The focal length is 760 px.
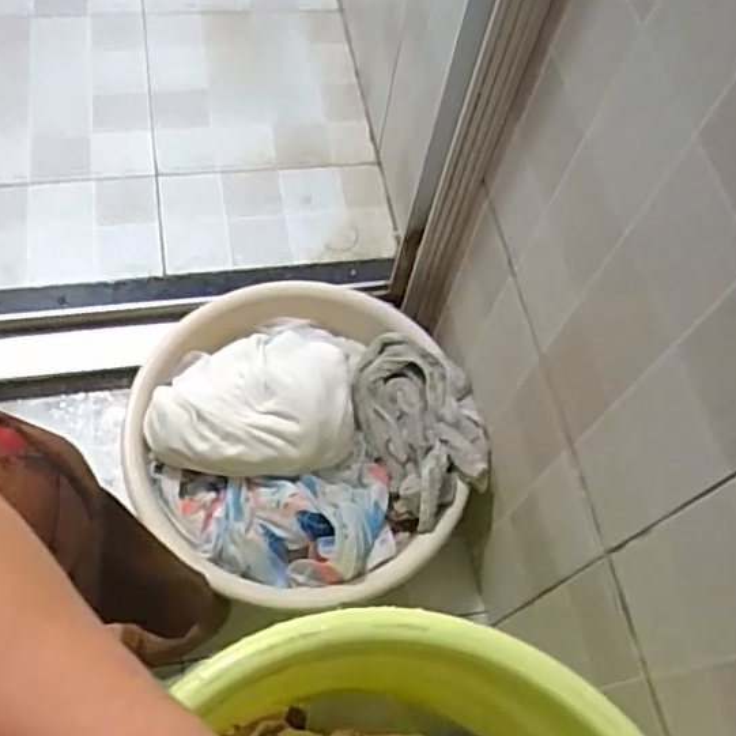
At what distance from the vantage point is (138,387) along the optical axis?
2.671 ft

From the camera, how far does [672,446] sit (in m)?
0.422

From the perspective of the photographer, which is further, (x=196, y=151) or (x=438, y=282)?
(x=196, y=151)

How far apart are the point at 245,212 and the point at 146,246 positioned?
13.3cm

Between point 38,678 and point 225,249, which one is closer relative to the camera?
point 38,678

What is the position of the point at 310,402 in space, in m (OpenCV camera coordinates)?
(-0.050, 0.030, 0.666)

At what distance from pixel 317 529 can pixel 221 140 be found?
0.556 m

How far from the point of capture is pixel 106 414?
0.815 m

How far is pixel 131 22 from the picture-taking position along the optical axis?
1.051 m

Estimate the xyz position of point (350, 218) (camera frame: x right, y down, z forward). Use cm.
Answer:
(-2.3, -19.0, 96.4)

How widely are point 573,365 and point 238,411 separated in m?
0.289

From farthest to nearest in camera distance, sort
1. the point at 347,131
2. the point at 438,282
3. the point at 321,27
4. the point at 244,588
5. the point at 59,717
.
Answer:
the point at 321,27
the point at 347,131
the point at 438,282
the point at 244,588
the point at 59,717

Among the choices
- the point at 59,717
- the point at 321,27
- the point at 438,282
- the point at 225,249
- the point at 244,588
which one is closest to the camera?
the point at 59,717

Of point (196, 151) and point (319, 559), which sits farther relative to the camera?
point (196, 151)

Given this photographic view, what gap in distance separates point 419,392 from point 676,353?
0.345 m

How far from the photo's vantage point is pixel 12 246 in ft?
2.817

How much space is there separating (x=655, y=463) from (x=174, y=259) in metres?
0.624

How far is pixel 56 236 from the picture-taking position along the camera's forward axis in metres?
0.883

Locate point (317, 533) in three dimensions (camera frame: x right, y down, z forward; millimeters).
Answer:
(-44, 143, 654)

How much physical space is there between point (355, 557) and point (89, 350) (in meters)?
0.409

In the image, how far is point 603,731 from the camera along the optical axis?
0.423 metres

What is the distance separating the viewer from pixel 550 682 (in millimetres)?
431

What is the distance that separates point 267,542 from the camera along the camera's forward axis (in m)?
0.655
